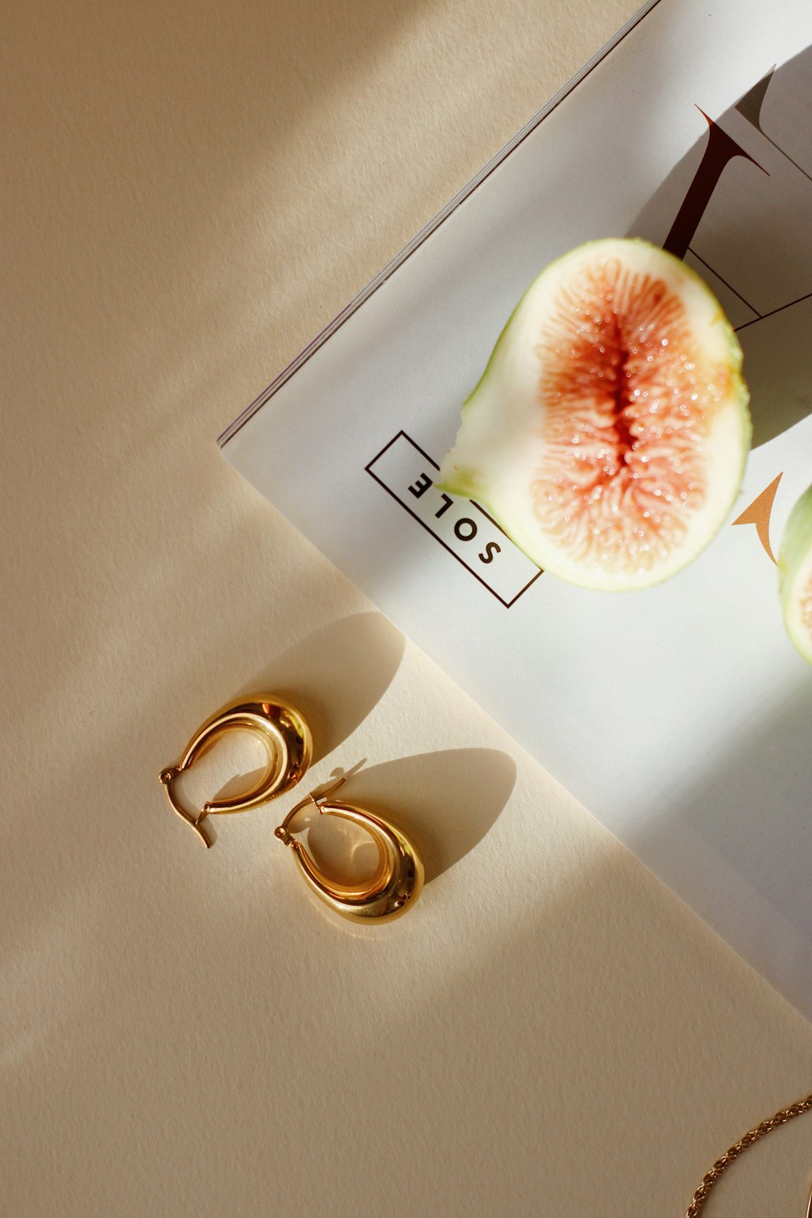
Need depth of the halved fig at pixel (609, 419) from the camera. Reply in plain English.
I'd say 19cm.
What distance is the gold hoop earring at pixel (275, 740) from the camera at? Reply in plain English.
Depth: 20cm.
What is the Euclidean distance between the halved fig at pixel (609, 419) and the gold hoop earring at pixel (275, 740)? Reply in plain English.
It's about 7cm.
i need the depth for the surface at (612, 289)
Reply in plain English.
Somewhere near 18cm.
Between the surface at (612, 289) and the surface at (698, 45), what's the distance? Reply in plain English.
Roughly 4cm in a straight line.
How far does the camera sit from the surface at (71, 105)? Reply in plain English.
21cm from the camera.
